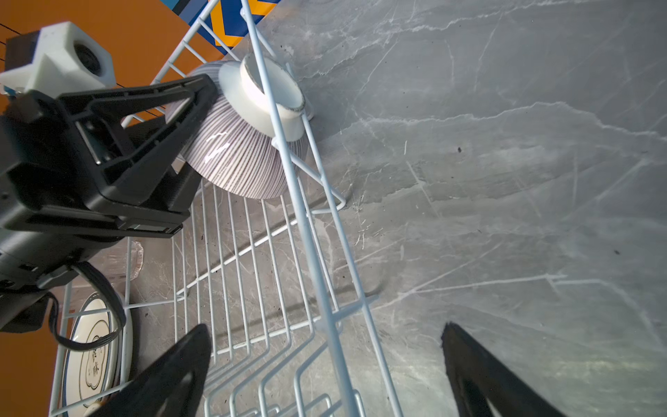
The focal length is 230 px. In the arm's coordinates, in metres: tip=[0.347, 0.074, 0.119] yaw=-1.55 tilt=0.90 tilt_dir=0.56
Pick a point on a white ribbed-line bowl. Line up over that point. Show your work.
White ribbed-line bowl: at (234, 159)
Spot straight below the gripper: (398, 303)
Offset right in the picture ≈ -0.069 m
Offset up in the picture ≈ 0.090 m
Picture right, in the arm's axes = (cos(yaw), sin(yaw)) = (cos(-1.55), sin(-1.55)) = (0.021, -1.000)
Picture up, in the arm's axes = (-sin(yaw), cos(yaw)) = (1.000, 0.021)
Move = offset right × picture right + offset up × picture up = -0.069 × (0.021, -1.000) + 0.090 × (1.000, 0.021) = (0.089, 0.071) m
Goal = tip + move = (0.347, 0.074) + (0.089, 0.071) = (0.436, 0.145) m
Length of the move = √(0.089² + 0.071²) = 0.114 m
Lined up already (within 0.02 m)? 0.114 ≥ 0.02, so no
